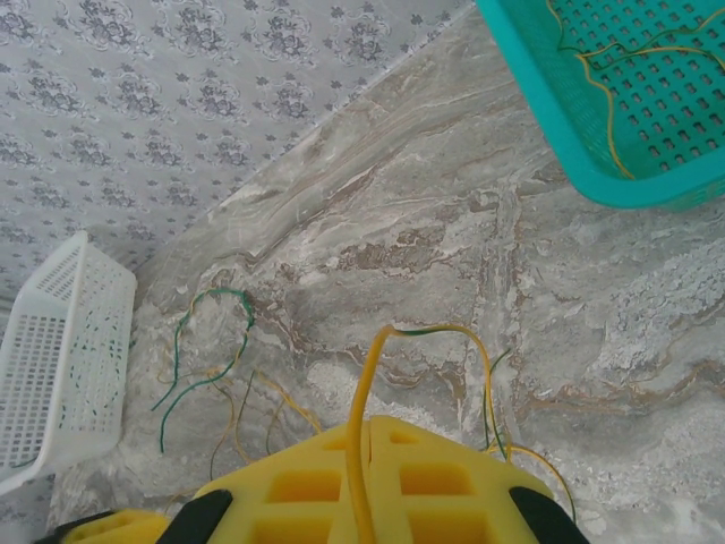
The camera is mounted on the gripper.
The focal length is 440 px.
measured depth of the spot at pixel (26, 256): 71.5 centimeters
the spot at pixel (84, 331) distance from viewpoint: 59.9 centimeters
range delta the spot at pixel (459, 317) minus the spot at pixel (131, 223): -33.6 centimeters
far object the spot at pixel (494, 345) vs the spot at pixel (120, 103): The spot at pixel (120, 103)
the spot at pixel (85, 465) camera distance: 65.0 centimeters
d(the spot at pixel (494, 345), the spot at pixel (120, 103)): 48.6 centimeters
